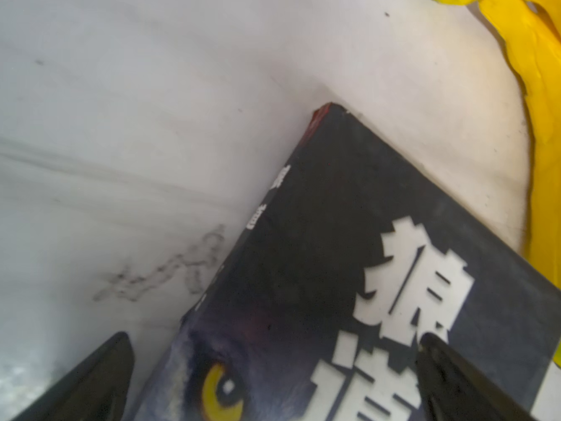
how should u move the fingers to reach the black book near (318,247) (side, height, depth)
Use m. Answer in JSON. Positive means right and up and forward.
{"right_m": 0.014, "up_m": 0.025, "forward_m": 0.020}
